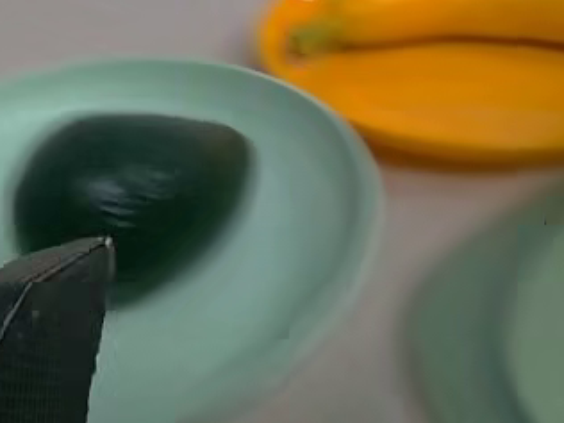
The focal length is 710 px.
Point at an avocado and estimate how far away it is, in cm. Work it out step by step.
Location: (156, 182)
Opposite edges: (41, 143), (214, 238)
Size in pixels = √((214 - 41)² + (238 - 143)²) = 197 px
True size ≈ 5.9 cm
Depth = focal length × true size / size in pixels = 710 × 5.9 / 197 = 21.3 cm
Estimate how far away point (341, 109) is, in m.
0.288
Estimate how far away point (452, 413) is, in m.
0.178
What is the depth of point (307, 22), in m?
0.339
